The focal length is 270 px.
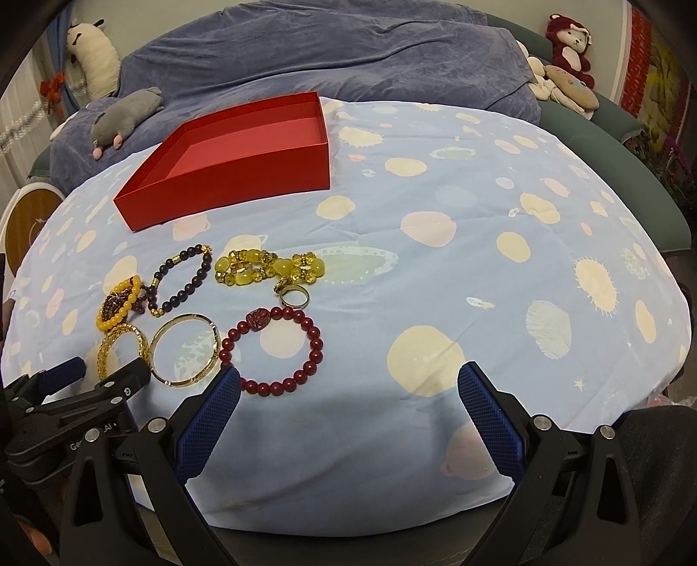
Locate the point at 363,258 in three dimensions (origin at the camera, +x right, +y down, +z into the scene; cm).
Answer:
(1.0, -2.5, 19.5)

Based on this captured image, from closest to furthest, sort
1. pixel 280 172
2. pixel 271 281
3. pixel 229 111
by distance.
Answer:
pixel 271 281
pixel 280 172
pixel 229 111

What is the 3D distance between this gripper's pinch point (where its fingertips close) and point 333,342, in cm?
3.3

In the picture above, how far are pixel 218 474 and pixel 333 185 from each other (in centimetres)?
25.6

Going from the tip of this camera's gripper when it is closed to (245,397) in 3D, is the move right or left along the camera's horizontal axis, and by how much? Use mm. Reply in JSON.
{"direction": "left", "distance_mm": 61}

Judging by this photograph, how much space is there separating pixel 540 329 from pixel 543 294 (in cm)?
3.4

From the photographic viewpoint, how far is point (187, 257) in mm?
205

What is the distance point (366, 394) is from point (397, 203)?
0.167 m

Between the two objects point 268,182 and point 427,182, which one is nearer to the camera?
point 268,182

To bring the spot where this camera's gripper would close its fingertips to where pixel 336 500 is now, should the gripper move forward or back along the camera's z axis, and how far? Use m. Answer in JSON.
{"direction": "back", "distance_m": 0.023}

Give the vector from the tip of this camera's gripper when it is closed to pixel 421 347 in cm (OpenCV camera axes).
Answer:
(4.1, -0.4, 2.6)

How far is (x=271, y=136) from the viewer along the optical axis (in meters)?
0.337

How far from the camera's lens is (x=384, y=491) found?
0.109m

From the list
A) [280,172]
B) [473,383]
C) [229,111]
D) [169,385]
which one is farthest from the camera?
[229,111]

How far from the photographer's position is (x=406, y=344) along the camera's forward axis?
0.156m

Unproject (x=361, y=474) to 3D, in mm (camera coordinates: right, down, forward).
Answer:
(6, 92, 115)

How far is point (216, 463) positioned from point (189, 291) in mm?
126

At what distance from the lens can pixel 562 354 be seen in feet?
0.468

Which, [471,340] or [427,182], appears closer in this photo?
[471,340]

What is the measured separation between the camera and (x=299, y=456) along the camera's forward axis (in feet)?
0.396

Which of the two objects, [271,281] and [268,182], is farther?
[268,182]

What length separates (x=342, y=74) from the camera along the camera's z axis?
2.581 ft

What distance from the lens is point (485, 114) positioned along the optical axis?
16.62 inches

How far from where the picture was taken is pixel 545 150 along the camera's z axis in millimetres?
339

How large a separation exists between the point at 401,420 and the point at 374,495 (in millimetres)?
44

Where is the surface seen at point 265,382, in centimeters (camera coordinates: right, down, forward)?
(-4.9, 5.2, 14.6)

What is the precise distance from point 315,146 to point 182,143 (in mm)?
308
